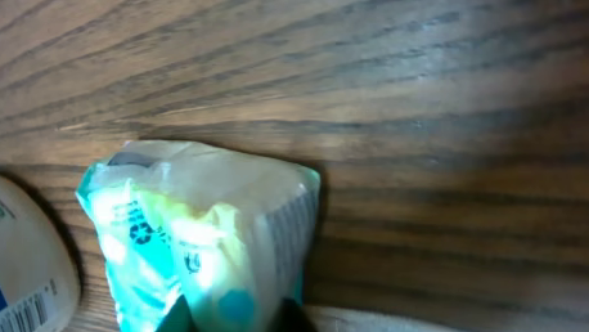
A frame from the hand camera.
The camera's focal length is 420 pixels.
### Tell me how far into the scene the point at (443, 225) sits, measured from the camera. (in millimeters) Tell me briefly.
Roughly 81 mm.

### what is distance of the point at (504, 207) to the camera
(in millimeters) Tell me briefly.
I'd estimate 76 mm.

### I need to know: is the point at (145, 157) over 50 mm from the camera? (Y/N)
Y

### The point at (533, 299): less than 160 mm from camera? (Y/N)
Y

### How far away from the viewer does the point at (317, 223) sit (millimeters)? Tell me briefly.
Approximately 91 mm.

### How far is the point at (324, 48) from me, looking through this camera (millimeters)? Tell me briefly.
I'd say 77 mm.

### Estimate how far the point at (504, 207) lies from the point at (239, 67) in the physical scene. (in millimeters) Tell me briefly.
My estimate is 56 mm.

